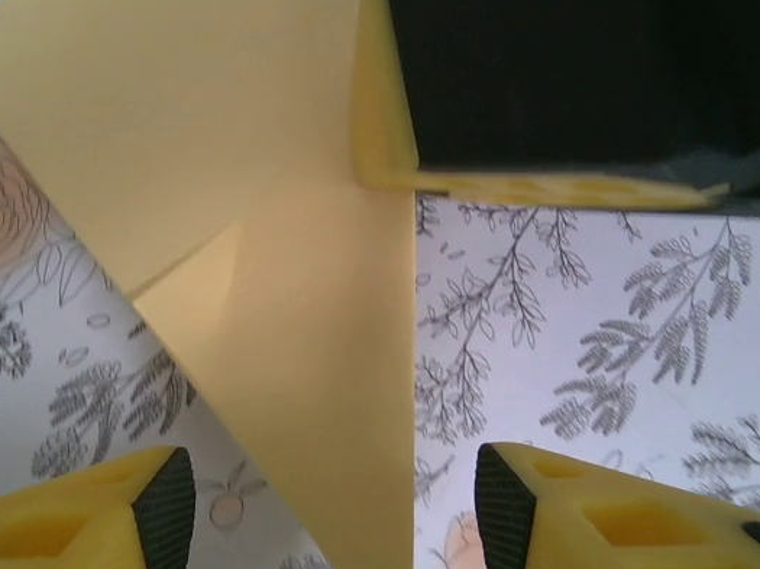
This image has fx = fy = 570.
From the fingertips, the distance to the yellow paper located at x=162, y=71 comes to 11cm.
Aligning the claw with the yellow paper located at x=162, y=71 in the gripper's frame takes 5cm left and 5cm up.
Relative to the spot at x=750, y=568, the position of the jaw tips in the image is higher.
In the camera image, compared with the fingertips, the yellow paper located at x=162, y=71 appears higher.
